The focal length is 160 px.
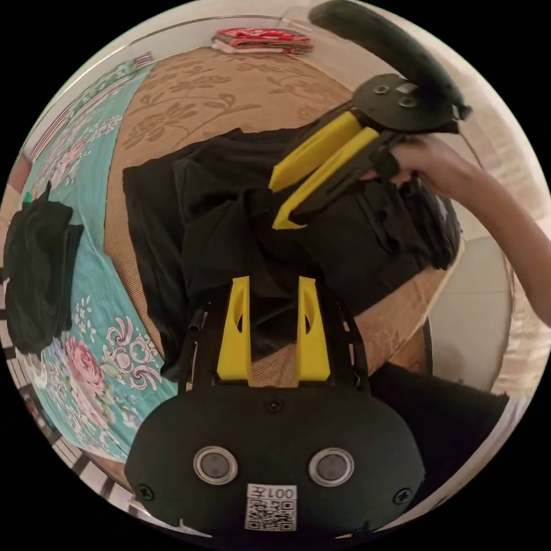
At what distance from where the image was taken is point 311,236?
0.268 metres

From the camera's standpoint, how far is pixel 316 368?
2.57 inches

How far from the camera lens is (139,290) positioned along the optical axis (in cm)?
20.1

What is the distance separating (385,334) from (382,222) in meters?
0.232

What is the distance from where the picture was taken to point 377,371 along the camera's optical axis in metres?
0.253

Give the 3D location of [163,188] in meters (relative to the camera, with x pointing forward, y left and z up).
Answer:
(0.218, 0.206, 0.166)

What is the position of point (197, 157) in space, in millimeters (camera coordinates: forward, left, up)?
(233, 154, 237)

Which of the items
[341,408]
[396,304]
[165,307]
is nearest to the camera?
[341,408]

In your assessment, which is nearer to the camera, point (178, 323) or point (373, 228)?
point (178, 323)

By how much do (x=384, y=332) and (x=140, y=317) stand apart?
439 mm

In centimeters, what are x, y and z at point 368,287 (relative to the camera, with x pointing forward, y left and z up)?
(27.8, -17.1, -1.2)

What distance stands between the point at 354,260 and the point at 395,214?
0.561 feet

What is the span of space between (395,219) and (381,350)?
0.931 feet

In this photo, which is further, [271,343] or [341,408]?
[271,343]

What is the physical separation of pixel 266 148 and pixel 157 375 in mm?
456

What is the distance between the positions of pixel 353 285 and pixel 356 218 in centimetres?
13.3

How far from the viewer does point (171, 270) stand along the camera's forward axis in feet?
0.691

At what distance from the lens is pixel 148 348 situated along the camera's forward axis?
7.65 inches

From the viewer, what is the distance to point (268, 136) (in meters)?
0.266

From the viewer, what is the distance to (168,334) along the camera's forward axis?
7.95 inches

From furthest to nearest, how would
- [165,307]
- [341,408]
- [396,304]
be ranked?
1. [396,304]
2. [165,307]
3. [341,408]

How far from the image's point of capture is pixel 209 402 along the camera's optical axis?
4.6 centimetres

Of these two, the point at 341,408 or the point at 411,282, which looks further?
the point at 411,282
